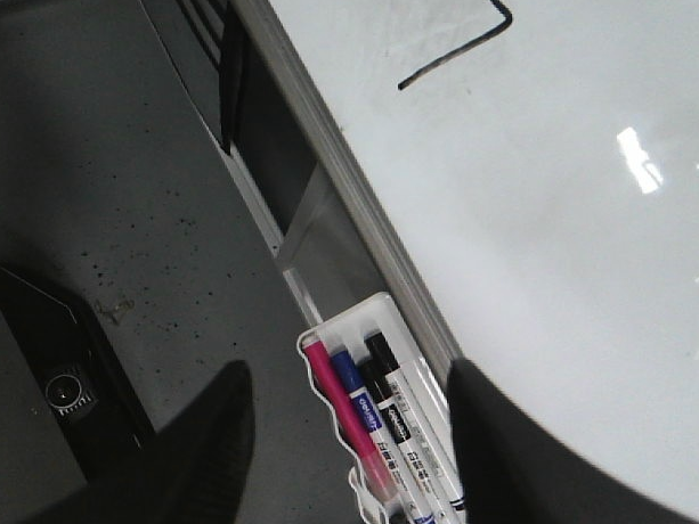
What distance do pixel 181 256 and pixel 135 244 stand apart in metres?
0.089

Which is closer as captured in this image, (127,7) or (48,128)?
(48,128)

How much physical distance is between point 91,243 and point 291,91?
87.9 centimetres

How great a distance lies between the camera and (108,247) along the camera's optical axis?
3.491 feet

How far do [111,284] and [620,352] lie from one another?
3.205ft

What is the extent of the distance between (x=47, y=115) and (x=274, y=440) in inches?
30.48

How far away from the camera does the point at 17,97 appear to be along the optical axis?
1117mm

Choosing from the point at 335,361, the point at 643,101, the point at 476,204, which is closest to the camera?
the point at 643,101

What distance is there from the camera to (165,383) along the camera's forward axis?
3.351ft

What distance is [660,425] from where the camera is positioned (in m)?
0.238

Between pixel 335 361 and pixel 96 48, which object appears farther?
pixel 96 48

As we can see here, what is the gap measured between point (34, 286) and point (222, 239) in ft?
1.120

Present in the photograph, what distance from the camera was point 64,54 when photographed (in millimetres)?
1155

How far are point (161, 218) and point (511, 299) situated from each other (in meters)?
0.952

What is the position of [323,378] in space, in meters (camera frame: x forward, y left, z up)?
(0.428, 0.020, -0.089)

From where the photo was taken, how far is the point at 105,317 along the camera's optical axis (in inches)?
40.34

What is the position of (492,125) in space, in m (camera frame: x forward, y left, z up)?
(0.256, -0.066, 0.063)

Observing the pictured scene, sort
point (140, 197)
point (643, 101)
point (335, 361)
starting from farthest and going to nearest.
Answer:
point (140, 197) → point (335, 361) → point (643, 101)

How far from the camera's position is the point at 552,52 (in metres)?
0.237

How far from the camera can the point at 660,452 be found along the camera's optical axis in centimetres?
24.0

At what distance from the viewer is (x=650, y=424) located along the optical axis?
24.0 cm

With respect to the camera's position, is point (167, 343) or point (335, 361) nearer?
point (335, 361)

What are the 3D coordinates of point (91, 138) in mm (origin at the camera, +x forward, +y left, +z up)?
(1122, 512, 246)
